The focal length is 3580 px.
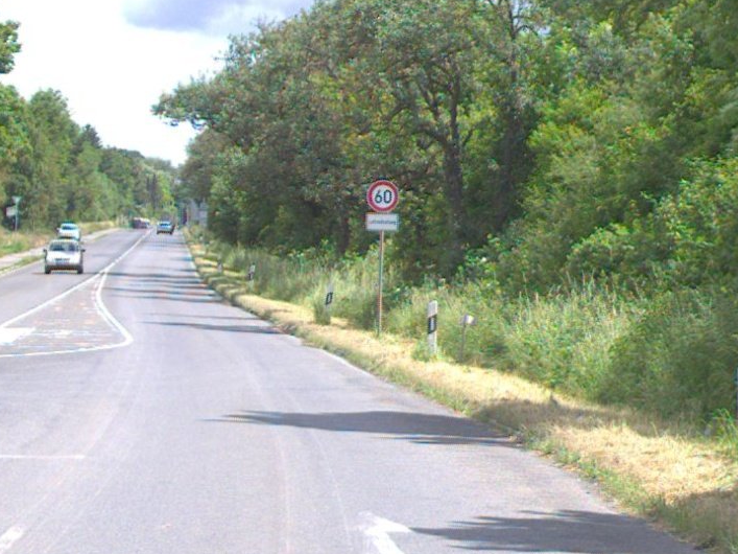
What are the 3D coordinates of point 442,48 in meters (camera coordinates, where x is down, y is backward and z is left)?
(-4.85, -76.74, -1.57)

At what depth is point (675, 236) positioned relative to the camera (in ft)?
168

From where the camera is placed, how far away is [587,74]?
78496 mm

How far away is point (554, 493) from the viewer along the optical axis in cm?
2539

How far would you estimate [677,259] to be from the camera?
167ft

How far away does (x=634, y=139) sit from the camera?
65469 millimetres

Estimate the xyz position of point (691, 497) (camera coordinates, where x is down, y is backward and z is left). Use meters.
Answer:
(1.44, -23.52, -2.13)

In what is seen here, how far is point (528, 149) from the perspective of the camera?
79176mm

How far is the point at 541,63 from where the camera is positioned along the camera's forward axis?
2992 inches

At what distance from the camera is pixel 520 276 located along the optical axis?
65.9 meters

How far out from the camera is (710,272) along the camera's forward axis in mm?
46799
